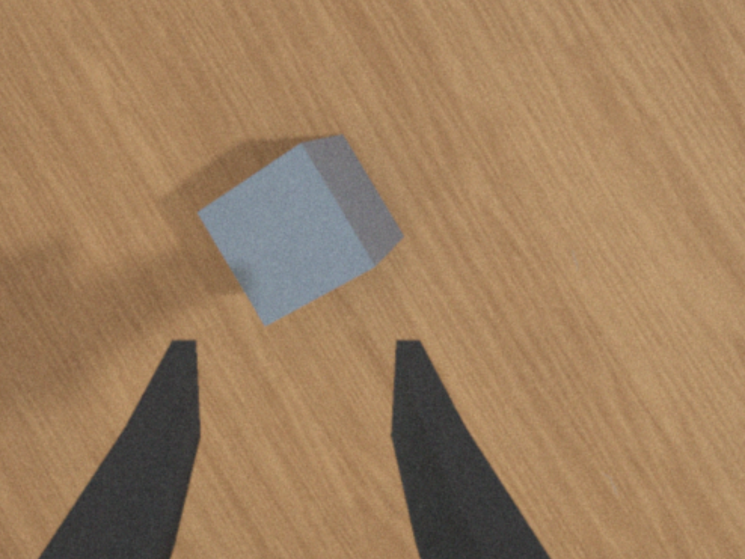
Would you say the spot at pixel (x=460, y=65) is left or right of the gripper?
right
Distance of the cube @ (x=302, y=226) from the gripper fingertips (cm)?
9.0
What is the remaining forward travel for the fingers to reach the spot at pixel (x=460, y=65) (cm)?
12.4
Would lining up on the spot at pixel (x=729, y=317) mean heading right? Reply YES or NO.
YES
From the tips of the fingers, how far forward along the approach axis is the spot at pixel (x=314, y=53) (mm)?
144
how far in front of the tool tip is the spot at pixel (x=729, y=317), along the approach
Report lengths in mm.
82
